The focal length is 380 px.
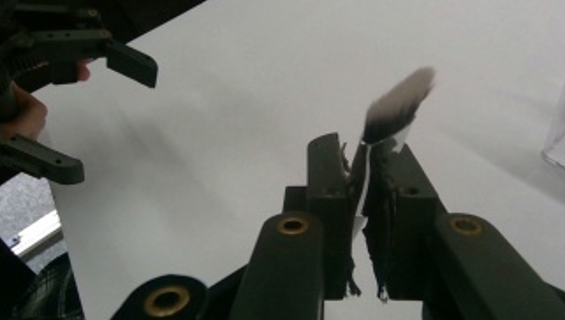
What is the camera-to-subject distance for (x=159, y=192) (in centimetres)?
33.0

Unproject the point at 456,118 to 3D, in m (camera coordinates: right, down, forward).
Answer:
(0.136, -0.032, 0.286)

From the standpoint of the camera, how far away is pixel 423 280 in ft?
0.253

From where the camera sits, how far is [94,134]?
404 mm

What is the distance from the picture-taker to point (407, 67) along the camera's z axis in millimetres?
336

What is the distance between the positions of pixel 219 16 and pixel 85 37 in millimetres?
238

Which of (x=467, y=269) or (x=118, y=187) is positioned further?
(x=118, y=187)

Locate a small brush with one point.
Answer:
(396, 111)

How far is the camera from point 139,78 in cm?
30.3

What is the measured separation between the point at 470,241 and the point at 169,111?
365 mm

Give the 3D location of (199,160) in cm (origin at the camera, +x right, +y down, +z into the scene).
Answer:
(-7.1, 0.1, 34.0)

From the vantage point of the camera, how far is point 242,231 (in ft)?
0.926

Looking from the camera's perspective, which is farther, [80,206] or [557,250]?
[80,206]

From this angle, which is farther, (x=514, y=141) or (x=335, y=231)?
(x=514, y=141)

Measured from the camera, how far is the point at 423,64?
334 millimetres

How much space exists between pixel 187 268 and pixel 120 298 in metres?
0.050

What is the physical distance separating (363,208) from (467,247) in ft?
0.093

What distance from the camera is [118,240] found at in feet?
1.022
